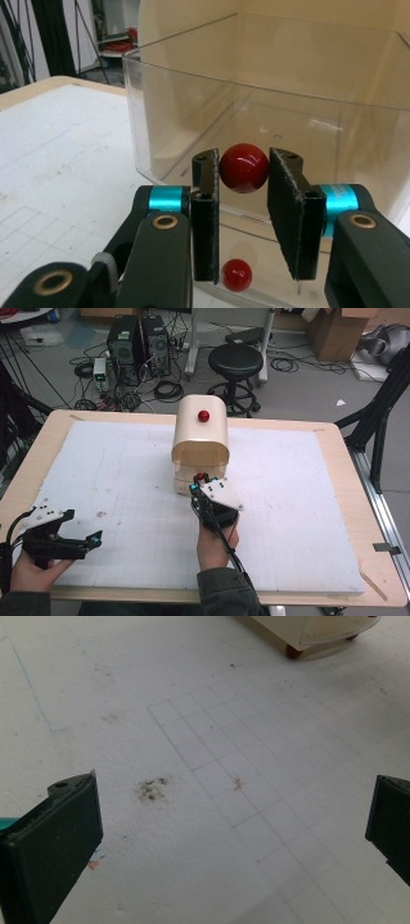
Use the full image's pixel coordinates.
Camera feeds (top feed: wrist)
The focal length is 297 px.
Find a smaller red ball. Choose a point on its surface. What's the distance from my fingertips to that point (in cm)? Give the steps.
Where the fingertips would meet: at (236, 180), depth: about 11.2 cm
Smaller red ball: at (237, 273), depth: about 15.7 cm
Ahead = object depth - fingertip depth = 15.7 - 11.2 = 4.5 cm
Right of the fingertips: about 0.4 cm
Down from the fingertips: about 5.2 cm
Total distance = sqrt(ahead^2 + right^2 + down^2) = sqrt(4.5^2 + 0.4^2 + 5.2^2) = 6.9 cm
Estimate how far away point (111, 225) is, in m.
0.258
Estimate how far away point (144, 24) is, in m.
0.134
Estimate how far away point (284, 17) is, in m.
0.251
